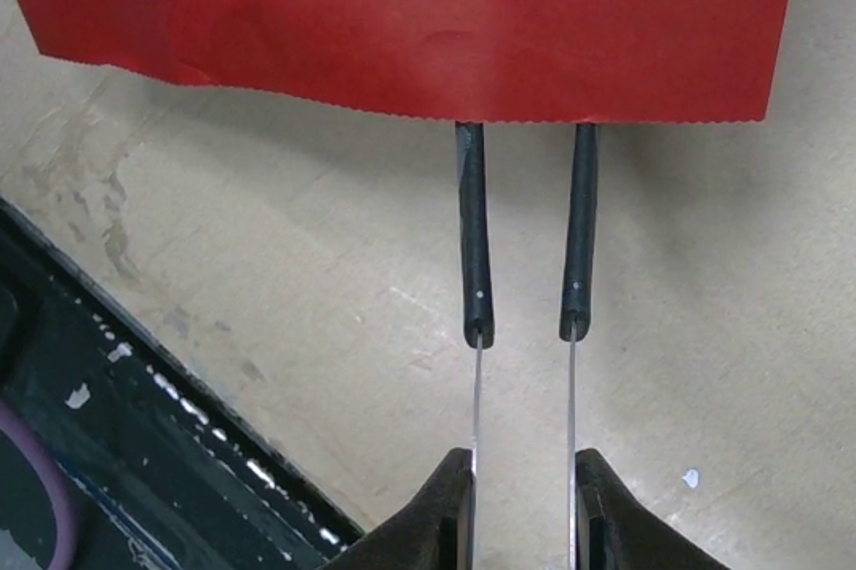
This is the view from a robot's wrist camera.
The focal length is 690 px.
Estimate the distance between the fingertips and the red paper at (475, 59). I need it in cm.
8.0
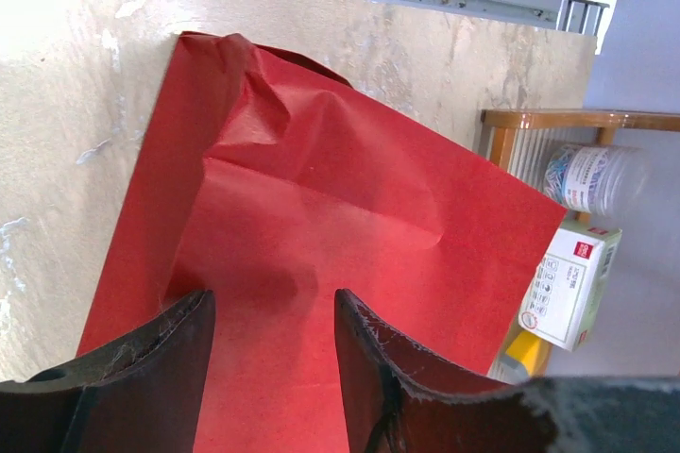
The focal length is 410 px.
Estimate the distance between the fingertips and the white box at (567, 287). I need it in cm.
33.2
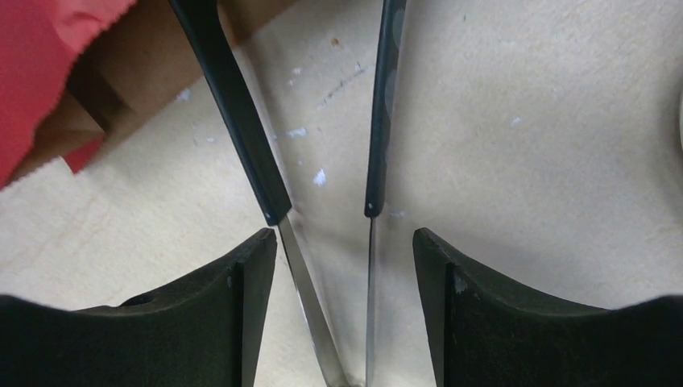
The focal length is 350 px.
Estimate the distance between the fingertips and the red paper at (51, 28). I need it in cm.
11.2
